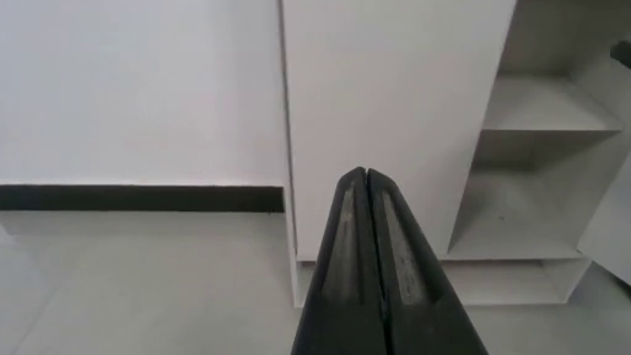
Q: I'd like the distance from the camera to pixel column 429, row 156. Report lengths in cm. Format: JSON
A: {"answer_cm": 43.6}
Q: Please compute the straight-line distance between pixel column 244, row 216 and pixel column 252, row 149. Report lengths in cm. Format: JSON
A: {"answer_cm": 13.4}
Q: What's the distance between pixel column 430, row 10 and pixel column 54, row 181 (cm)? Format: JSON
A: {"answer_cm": 67.9}
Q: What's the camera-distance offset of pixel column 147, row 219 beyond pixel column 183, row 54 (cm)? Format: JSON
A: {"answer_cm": 13.8}
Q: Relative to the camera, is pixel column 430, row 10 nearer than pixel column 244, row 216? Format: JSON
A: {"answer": true}
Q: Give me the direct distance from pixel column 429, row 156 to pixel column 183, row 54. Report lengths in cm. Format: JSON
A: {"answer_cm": 38.1}
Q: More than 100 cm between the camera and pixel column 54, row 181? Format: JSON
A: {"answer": false}
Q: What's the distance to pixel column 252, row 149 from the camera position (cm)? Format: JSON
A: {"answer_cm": 68.7}
